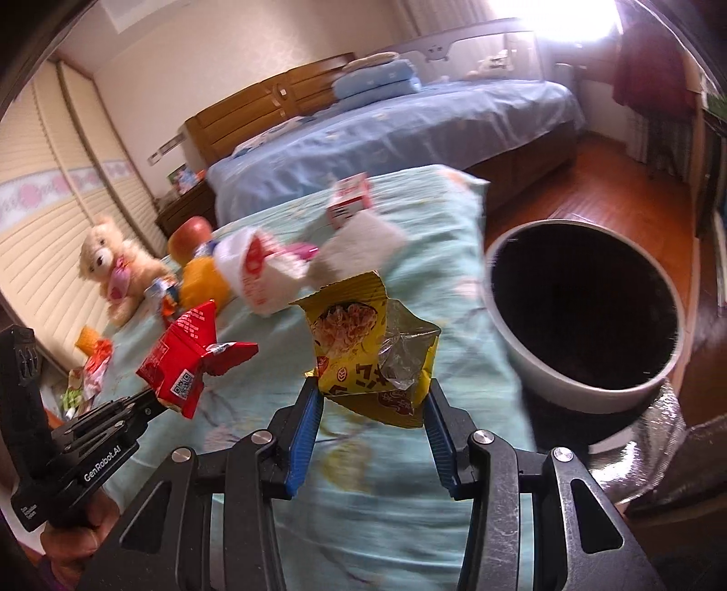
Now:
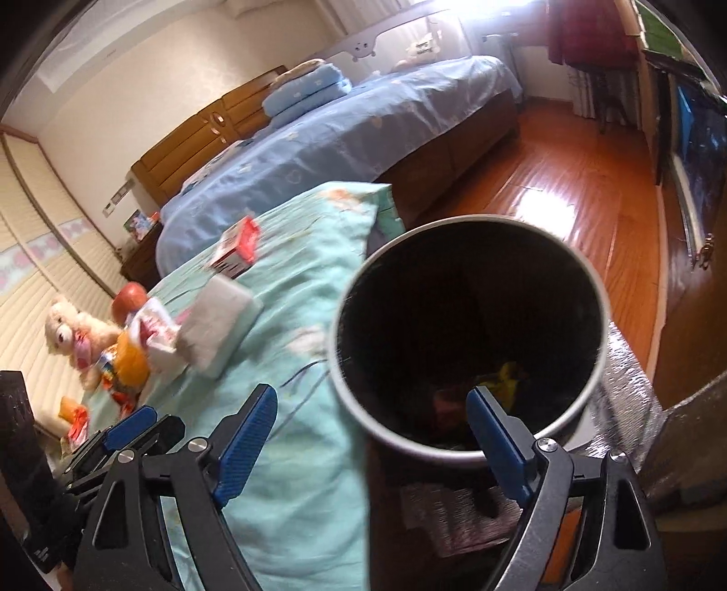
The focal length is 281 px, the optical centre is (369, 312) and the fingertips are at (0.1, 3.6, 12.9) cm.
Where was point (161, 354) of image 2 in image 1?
[280, 279]
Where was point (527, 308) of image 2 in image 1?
[607, 311]
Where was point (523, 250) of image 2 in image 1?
[615, 258]
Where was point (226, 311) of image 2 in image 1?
[381, 245]
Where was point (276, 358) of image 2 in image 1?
[443, 299]
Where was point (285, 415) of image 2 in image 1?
[465, 349]
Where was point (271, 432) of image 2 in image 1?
[454, 365]
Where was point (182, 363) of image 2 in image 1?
[304, 293]
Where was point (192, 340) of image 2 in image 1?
[338, 265]
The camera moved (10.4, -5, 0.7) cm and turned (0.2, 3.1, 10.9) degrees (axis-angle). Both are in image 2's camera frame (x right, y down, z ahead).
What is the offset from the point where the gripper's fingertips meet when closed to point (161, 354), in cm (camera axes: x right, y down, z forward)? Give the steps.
Same point in image 1: (280, 279)
Lens distortion: too large to triangulate
Depth ~ 20.1 cm
Right of the camera ~ -18.8 cm
Down from the camera ~ 3.8 cm
Offset = (right, down, depth) - fingertips = (-18.8, 3.8, 20.1) - (0.1, 3.6, 12.9) = (-18.9, 0.2, 7.2) cm
Between the fingers? no
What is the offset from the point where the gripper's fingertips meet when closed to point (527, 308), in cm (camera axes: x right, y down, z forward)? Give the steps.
Same point in image 1: (607, 311)
Lens distortion: too large to triangulate
Depth ~ 24.9 cm
Right of the camera ~ 15.8 cm
Down from the camera ~ -0.4 cm
Offset = (right, down, depth) - fingertips = (15.8, -0.4, 24.9) - (0.1, 3.6, 12.9) = (15.7, -4.0, 12.0) cm
Between the fingers? no
